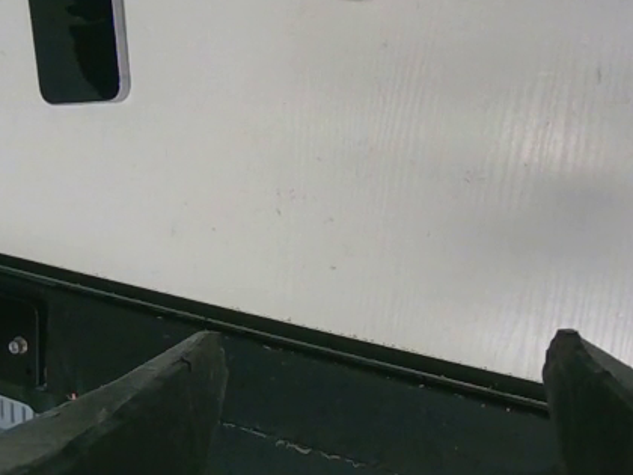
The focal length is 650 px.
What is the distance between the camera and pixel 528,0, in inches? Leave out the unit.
12.9
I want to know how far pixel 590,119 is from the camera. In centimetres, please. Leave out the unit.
32.1
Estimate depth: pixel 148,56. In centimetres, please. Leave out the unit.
43.2
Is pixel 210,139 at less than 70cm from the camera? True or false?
true
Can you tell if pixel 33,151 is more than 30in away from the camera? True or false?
false
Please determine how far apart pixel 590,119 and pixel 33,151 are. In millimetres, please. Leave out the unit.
375
